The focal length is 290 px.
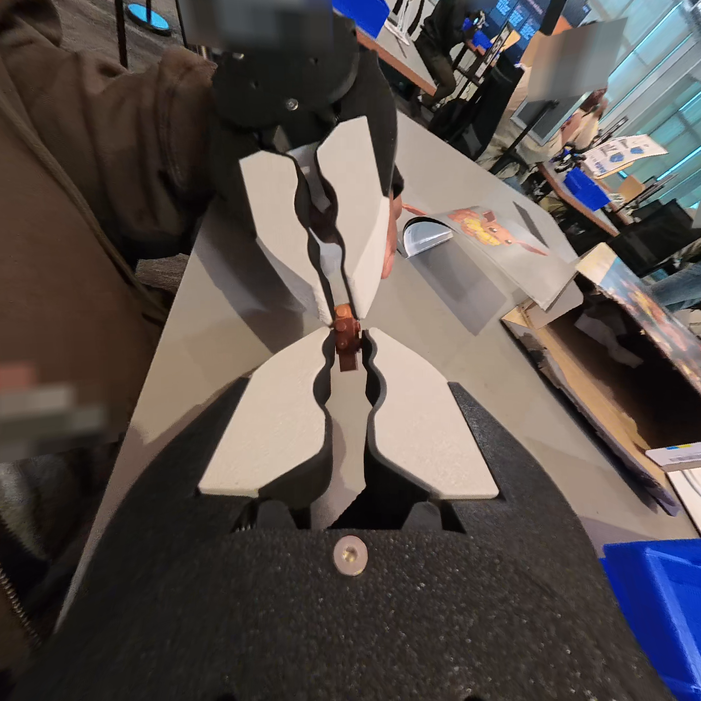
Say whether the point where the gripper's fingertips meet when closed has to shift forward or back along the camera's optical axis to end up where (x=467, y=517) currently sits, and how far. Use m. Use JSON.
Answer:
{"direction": "back", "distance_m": 0.085}

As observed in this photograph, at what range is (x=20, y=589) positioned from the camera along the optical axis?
0.154 m

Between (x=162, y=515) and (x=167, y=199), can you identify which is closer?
(x=162, y=515)

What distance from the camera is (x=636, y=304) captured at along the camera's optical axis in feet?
1.275

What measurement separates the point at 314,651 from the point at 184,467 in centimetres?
4.5

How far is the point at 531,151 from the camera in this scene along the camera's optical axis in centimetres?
189.9

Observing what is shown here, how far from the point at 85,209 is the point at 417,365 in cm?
20.6

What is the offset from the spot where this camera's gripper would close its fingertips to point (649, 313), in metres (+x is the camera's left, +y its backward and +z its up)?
(-0.410, -0.258, 0.042)

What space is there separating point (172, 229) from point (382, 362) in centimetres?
22.6

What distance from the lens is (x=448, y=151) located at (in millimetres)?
616

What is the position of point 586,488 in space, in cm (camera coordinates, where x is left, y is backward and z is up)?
(-22.0, -27.4, -12.8)

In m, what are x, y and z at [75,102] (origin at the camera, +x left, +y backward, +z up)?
(0.184, -0.197, 0.166)

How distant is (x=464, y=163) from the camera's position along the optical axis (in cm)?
63.0

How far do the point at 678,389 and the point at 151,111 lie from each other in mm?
673

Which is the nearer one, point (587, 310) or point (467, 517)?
point (467, 517)

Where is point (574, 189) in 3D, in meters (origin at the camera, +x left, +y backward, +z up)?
(-1.533, -2.010, 1.099)

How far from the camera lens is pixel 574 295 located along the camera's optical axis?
33.8 cm

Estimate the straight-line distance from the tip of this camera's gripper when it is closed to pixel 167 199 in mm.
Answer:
195

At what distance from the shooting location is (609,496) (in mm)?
286

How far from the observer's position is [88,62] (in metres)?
0.206

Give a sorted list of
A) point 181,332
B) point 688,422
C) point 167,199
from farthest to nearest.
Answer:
point 688,422 > point 167,199 > point 181,332

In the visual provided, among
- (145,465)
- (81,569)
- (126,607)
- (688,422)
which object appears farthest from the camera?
(688,422)

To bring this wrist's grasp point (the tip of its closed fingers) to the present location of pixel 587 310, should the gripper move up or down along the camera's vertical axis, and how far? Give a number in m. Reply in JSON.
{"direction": "up", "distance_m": 0.054}

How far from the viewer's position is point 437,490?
64 millimetres

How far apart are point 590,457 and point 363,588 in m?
0.365

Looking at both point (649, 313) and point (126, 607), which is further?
point (649, 313)

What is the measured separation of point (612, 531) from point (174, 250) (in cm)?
45.6
